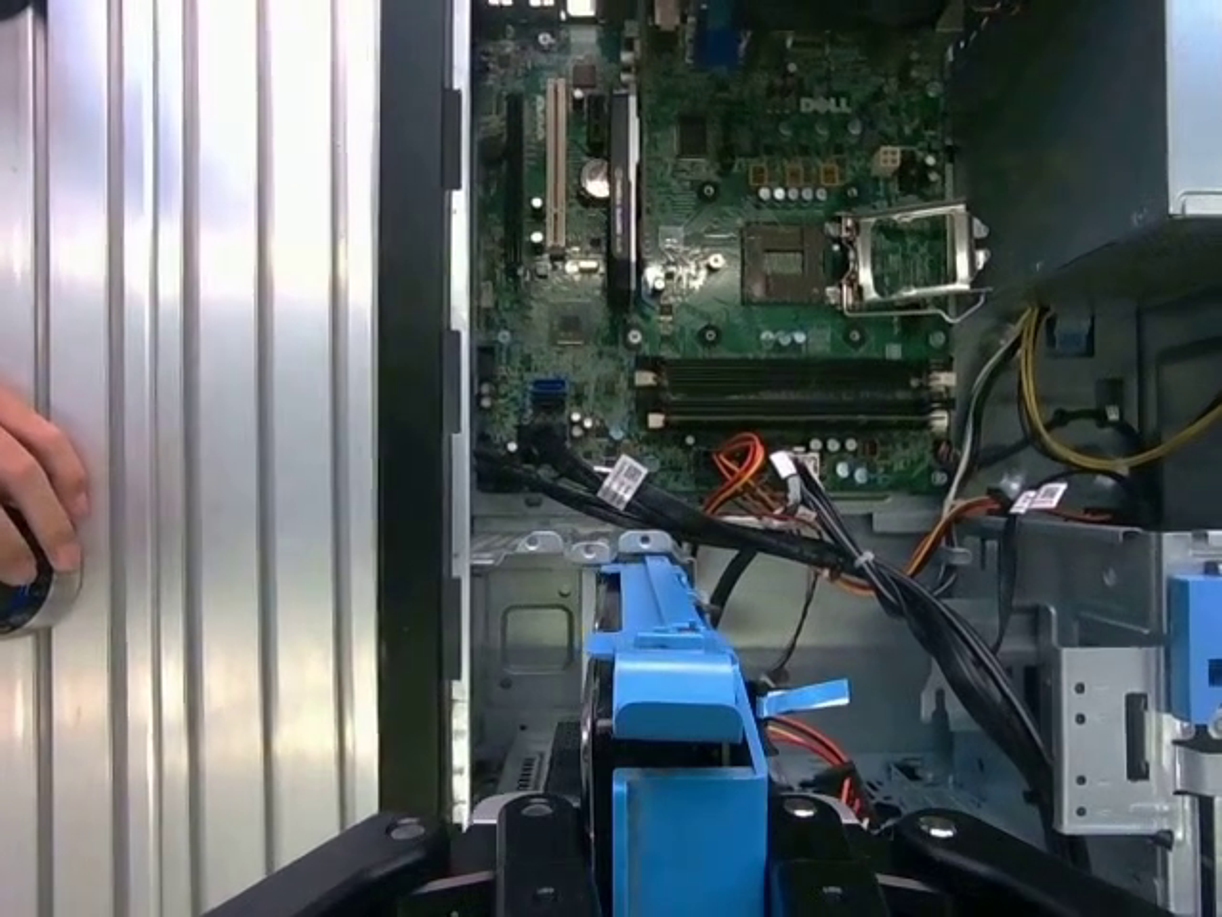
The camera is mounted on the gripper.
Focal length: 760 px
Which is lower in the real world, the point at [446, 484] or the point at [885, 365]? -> point at [885, 365]
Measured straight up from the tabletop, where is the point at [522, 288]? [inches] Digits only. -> 0.7
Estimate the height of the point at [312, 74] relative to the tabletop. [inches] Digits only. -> 0.0
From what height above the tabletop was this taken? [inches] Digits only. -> 15.8
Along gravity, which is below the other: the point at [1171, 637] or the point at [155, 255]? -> point at [155, 255]
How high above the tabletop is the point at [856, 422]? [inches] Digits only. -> 1.0
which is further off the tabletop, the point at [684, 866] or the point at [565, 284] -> point at [684, 866]
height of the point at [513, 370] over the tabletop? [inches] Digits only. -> 0.7
